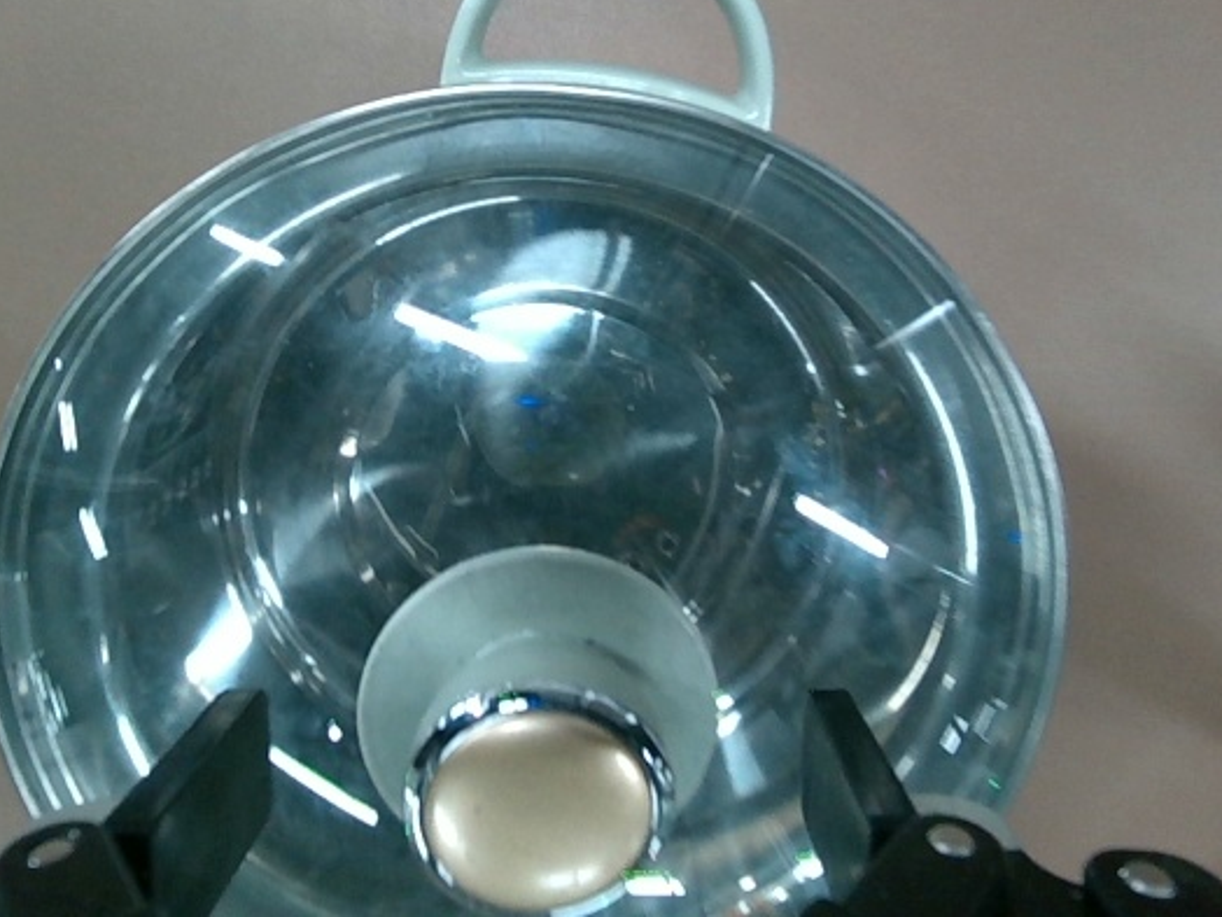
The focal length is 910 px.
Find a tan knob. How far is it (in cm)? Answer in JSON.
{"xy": [537, 794], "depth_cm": 14.6}
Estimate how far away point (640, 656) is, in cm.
16.2
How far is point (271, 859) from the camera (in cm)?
22.3
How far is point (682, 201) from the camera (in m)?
0.18
